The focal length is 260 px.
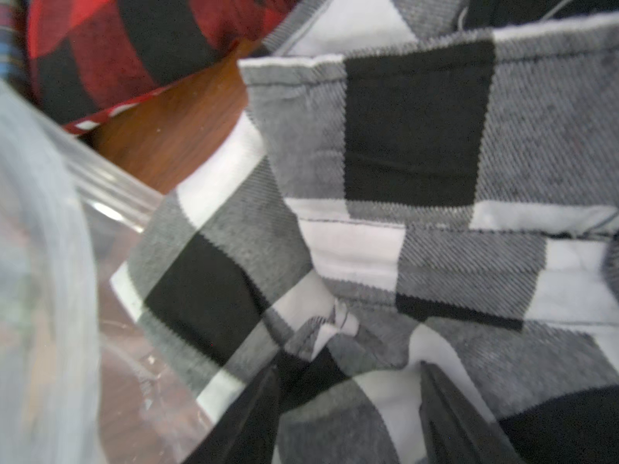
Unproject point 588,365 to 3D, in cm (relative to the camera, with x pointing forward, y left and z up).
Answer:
(7.0, -8.1, -3.6)

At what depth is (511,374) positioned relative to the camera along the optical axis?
7.6 cm

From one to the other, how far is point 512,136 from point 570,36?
0.022 m

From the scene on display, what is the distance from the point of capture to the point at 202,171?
0.106 m

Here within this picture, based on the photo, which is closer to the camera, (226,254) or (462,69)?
(462,69)

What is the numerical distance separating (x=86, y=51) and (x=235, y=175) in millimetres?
126

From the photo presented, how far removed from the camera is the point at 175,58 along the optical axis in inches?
5.36

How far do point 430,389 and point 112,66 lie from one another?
0.203 meters

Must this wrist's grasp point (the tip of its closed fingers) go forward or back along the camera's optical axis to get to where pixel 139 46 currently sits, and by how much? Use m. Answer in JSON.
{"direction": "forward", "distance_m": 0.044}

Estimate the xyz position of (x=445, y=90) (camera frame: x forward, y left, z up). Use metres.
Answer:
(0.070, -0.038, 0.036)

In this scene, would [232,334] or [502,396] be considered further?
[232,334]

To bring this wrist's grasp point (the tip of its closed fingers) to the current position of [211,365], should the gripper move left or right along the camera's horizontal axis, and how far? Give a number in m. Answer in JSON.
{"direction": "left", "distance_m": 0.049}

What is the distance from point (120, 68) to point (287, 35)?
11.0 cm

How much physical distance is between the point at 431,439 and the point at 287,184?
90mm

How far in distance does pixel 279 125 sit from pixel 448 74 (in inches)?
2.06

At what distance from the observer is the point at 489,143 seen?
6.8cm

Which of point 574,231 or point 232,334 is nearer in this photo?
point 574,231

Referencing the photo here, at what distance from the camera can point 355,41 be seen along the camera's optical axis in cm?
8.4

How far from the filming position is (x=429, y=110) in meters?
0.072

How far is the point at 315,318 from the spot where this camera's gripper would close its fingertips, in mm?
23

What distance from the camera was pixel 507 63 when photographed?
0.064m

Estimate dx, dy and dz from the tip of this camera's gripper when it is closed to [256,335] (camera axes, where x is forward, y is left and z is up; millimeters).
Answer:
(8, 31, 14)

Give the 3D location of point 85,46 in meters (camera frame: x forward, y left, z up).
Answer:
(0.148, 0.121, 0.093)

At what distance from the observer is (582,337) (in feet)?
0.236

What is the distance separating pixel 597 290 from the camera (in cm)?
6.8
